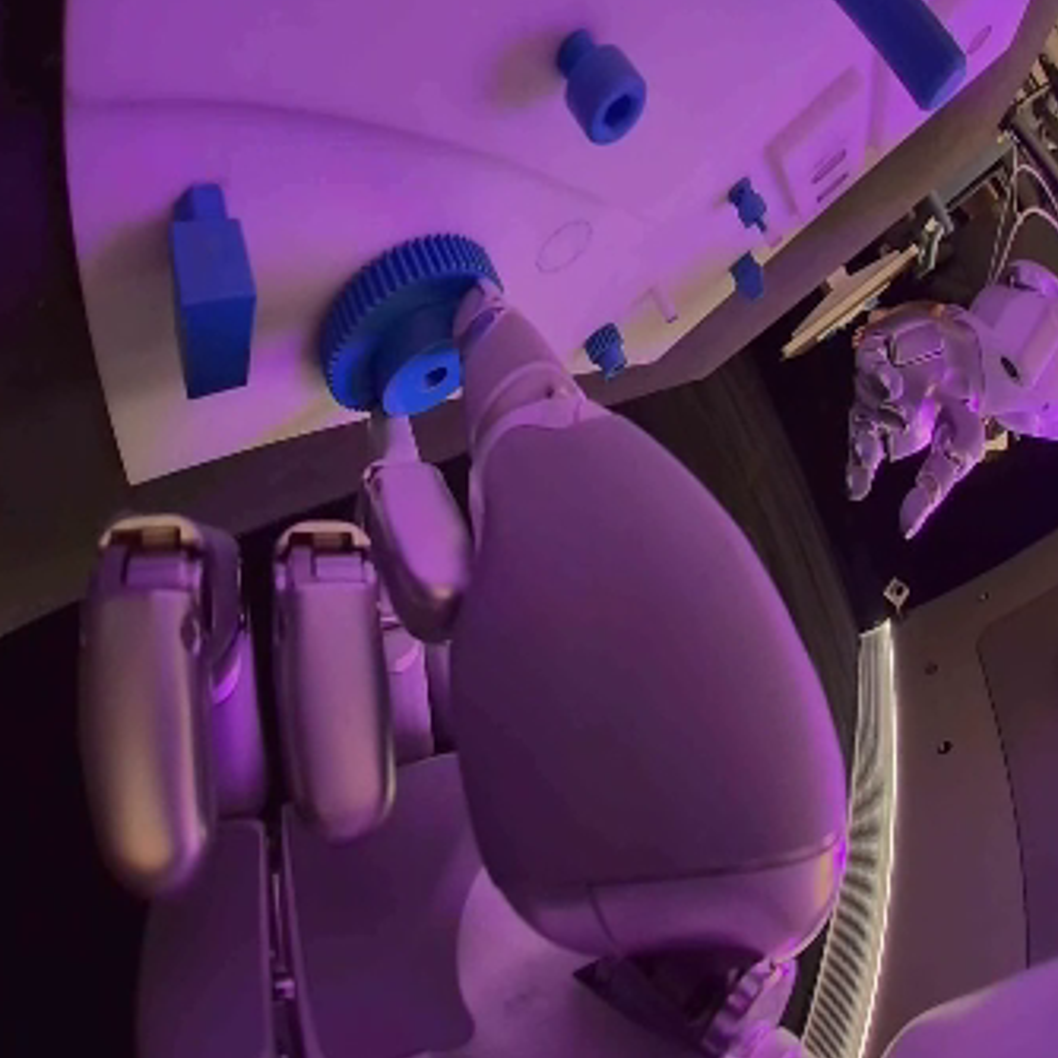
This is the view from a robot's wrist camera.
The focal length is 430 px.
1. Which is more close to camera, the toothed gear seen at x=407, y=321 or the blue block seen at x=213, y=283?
The blue block.
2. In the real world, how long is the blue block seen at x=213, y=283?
1.2 inches.
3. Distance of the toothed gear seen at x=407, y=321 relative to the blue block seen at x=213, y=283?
2.4 inches.
